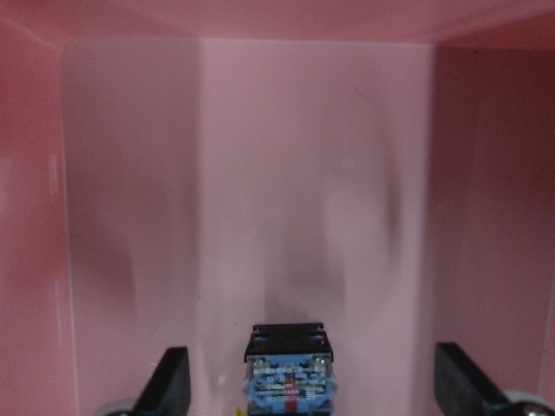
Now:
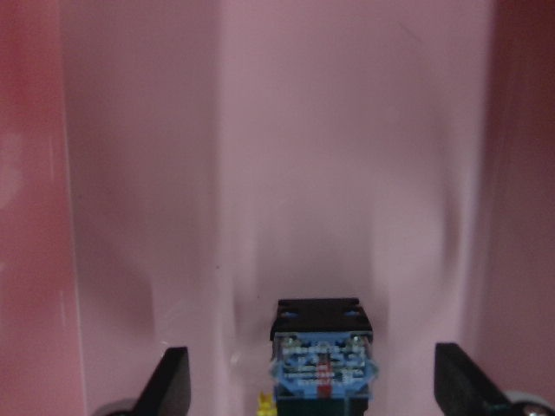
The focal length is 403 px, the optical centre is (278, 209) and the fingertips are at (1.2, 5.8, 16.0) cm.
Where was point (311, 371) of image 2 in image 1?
[279, 389]
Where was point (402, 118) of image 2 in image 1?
[358, 167]
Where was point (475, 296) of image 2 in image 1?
[425, 319]
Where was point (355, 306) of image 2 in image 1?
[320, 330]
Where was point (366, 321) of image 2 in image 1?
[327, 344]
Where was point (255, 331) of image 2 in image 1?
[232, 355]
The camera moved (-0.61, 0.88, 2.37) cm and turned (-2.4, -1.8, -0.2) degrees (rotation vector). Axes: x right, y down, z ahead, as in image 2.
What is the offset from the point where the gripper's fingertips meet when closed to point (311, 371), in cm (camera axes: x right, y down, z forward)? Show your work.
Same point in image 1: (279, 389)
Lens distortion: small
With the camera's turn undone = (279, 389) rotated by (2.4, 1.8, 0.2) degrees = (291, 369)
Shift in x = 291 - 311 = -20 px
Pixels from centre = 291 - 278 = 13 px
Depth = (focal length * move right - pixels from centre * move ahead) / shift = (403 * (-0.61) - 13 * 2.37) / (-20) = (-245.83 - 30.81) / (-20) = -276.64 / (-20) = 13.8 cm
Right of the camera = (x - centre x) * depth / focal length = (311 - 278) * 13.8 / 403 = 1.1 cm
Down from the camera = (y - centre y) * depth / focal length = (371 - 209) * 13.8 / 403 = 5.5 cm
From the fingertips = (right, down, depth) - fingertips = (1.1, 5.5, 13.8) - (1.2, 5.8, 16.0) = (-0.1, -0.3, -2.2) cm
If I closed now, would that point be between the fingertips? yes
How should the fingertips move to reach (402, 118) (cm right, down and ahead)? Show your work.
Same point in image 1: (358, 167)
Lens distortion: small
With the camera's turn undone = (358, 167) rotated by (2.4, 1.8, 0.2) degrees = (372, 150)
Shift in y = 150 - 118 = 32 px
Pixels from centre = 150 - 209 = -59 px
Depth = (focal length * move down - pixels from centre * move ahead) / shift = (403 * 0.88 - (-59) * 2.37) / 32 = (354.64 - (-139.83)) / 32 = 494.47 / 32 = 15.5 cm
Right of the camera = (x - centre x) * depth / focal length = (402 - 278) * 15.5 / 403 = 4.8 cm
Down from the camera = (y - centre y) * depth / focal length = (118 - 209) * 15.5 / 403 = -3.5 cm
From the fingertips = (right, down, depth) - fingertips = (4.8, -3.5, 15.5) - (1.2, 5.8, 16.0) = (3.6, -9.3, -0.5) cm
If I closed now, would that point be between the fingertips? no
